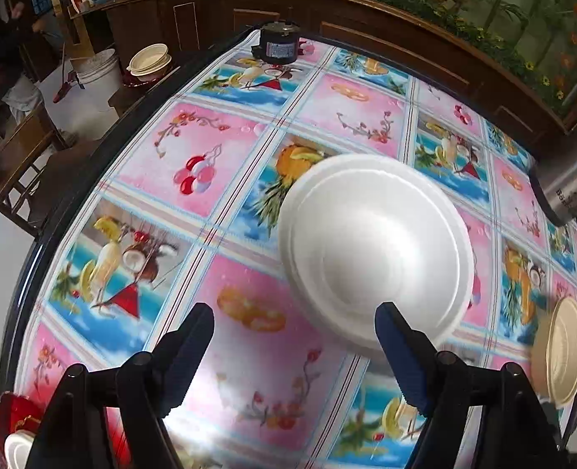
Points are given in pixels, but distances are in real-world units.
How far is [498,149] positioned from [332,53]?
1.070ft

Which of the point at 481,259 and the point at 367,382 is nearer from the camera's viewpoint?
the point at 367,382

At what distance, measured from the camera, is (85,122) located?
1.227 metres

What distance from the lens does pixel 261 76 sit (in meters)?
0.305

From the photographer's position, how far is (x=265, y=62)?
32.3 cm

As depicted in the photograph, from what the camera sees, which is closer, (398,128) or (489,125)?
(398,128)

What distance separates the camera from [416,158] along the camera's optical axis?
26.8 cm

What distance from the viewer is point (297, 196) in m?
0.169

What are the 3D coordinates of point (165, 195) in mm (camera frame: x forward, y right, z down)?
(220, -115, -36)

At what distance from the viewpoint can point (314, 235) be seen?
19.8 centimetres

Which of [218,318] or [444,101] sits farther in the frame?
[444,101]

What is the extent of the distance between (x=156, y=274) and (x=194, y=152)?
12.8 centimetres

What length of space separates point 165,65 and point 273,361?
0.898 metres

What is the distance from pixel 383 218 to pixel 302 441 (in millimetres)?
197

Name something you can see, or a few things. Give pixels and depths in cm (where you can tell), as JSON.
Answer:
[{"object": "red-rimmed plate", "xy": [12, 418]}, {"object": "patterned tablecloth", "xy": [244, 381], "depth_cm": 16.6}, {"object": "white bowl", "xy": [375, 251], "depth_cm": 21.5}, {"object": "small white dish", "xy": [16, 452]}, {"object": "cream bowl", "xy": [559, 351]}]

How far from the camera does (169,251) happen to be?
0.656 ft

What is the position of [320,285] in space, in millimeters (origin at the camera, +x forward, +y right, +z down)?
(198, 25, 40)

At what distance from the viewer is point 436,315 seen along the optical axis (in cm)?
15.2
